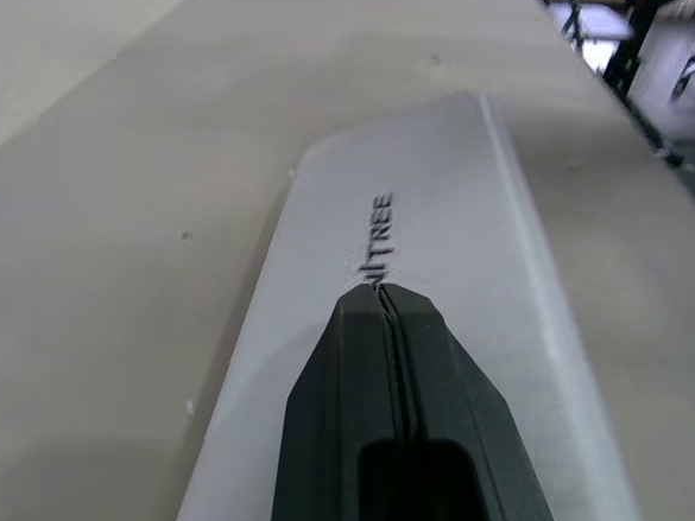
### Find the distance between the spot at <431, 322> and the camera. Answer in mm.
The depth is 73 millimeters.

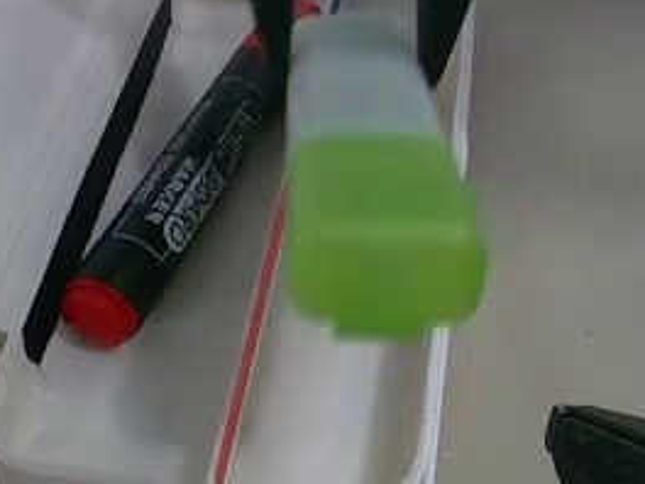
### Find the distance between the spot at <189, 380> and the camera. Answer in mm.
The depth is 201 millimeters.

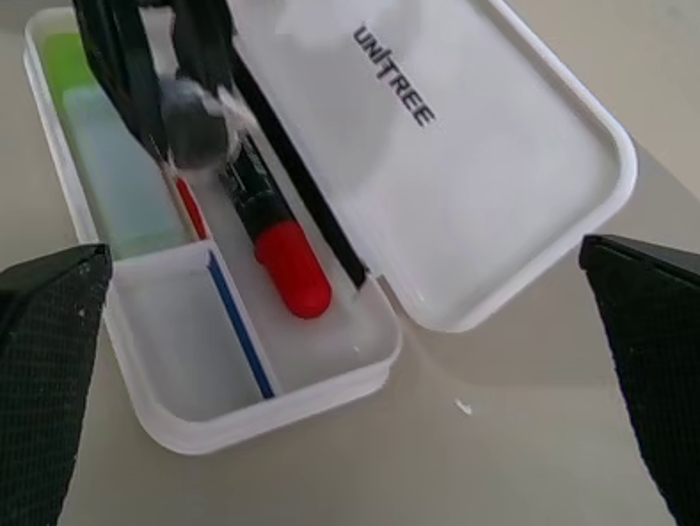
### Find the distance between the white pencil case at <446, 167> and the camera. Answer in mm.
The depth is 233 millimeters.

